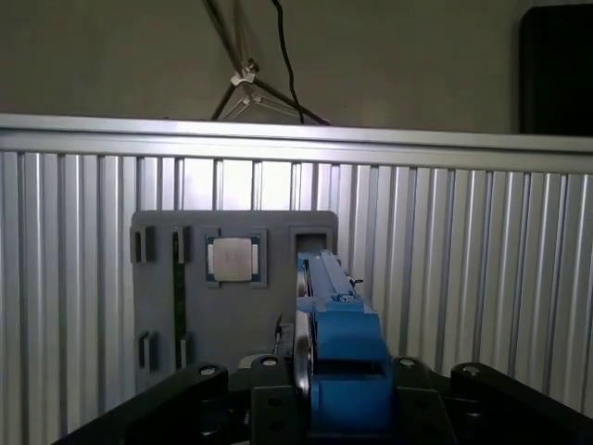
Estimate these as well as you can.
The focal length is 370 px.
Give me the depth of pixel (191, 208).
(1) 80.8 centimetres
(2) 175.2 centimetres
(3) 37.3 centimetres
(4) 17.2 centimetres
3
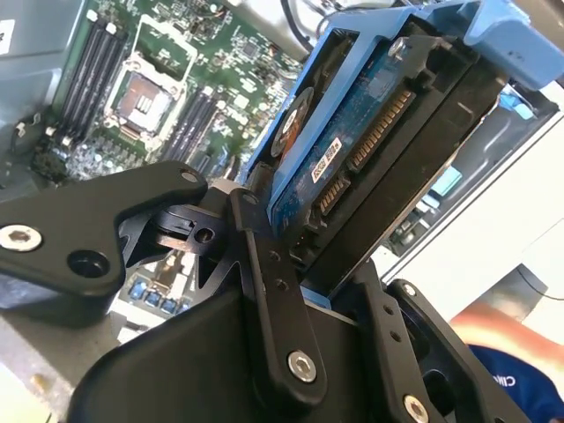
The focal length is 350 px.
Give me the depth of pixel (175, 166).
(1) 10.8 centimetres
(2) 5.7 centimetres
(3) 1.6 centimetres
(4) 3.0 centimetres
1
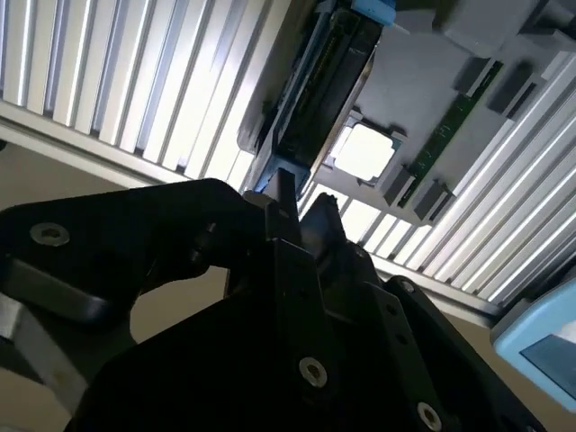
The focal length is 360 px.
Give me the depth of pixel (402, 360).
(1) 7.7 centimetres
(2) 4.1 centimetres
1
